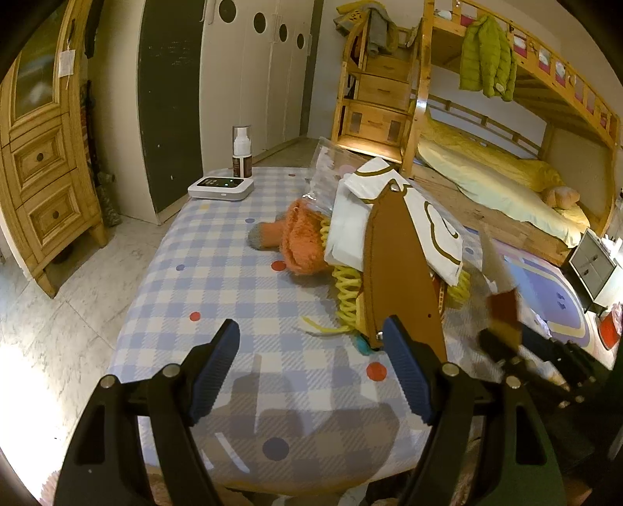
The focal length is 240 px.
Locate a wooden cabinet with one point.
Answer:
(43, 164)

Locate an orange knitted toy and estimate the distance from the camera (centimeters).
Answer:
[300,241], 19.2 centimeters

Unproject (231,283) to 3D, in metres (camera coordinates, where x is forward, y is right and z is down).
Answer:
(0.201, -0.069, 0.017)

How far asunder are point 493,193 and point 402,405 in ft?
4.787

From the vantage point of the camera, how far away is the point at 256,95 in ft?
4.329

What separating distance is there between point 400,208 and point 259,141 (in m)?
1.772

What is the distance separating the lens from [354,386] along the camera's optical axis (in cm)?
14.1

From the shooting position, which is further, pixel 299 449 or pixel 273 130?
pixel 273 130

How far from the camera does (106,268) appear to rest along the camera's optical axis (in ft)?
2.381

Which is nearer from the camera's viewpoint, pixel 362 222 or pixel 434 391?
pixel 434 391

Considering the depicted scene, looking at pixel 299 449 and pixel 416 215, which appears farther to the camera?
pixel 416 215

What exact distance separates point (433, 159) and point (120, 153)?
157.7 centimetres

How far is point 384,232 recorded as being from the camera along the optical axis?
0.528 ft

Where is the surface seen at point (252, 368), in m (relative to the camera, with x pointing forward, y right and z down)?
(0.144, -0.039, 0.070)

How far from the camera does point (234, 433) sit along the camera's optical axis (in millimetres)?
109

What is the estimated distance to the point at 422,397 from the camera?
0.066m

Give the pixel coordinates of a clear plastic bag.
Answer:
[323,171]

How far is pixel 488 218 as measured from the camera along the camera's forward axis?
1160 millimetres

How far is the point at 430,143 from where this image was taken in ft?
4.103

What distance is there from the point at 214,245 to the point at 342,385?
0.185 meters

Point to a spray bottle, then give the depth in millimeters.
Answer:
(241, 152), 350 millimeters

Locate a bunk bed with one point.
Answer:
(502,175)

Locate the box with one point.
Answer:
(502, 308)
